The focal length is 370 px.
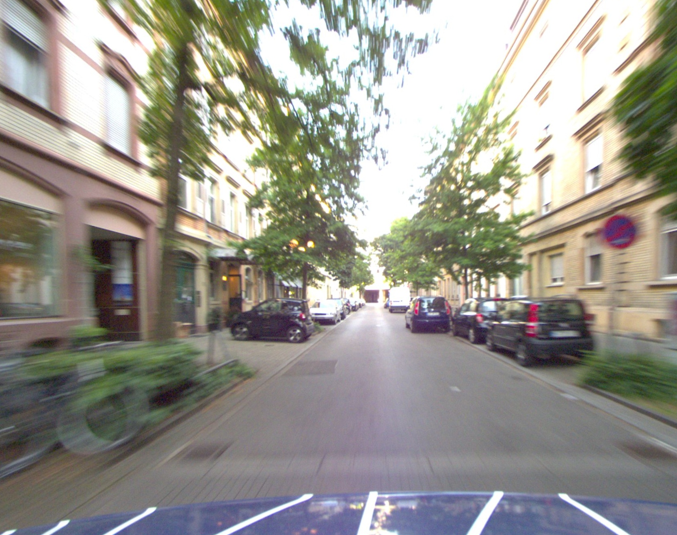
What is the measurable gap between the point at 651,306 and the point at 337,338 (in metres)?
10.7

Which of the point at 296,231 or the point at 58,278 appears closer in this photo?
the point at 58,278

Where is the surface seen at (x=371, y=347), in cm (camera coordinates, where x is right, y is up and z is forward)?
(115, -269, 1209)

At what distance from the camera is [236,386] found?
6.92 meters

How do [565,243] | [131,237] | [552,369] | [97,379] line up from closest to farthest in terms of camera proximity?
[97,379], [552,369], [131,237], [565,243]

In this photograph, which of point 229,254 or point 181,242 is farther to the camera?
point 229,254

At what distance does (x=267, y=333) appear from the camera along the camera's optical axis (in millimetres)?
12835

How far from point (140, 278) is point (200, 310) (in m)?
3.26

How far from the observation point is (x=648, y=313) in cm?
960

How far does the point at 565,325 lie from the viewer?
7080 mm

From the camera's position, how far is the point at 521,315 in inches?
310

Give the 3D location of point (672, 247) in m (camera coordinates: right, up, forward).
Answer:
(9.17, 0.57, 9.38)

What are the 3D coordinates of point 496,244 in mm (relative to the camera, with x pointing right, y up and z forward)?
(6276, 895, 14146)

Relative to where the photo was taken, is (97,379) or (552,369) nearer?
(97,379)

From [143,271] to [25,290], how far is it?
10.5 ft

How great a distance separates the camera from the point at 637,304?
33.4ft

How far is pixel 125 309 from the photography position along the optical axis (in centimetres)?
1222

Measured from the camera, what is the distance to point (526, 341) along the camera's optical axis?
7.43 metres

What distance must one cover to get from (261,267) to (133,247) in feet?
33.7

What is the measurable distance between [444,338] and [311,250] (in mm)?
6580

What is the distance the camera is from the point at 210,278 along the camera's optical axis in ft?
56.5

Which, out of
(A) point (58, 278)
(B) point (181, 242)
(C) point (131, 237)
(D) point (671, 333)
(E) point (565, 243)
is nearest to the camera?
(D) point (671, 333)

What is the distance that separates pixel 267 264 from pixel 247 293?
13.5 feet
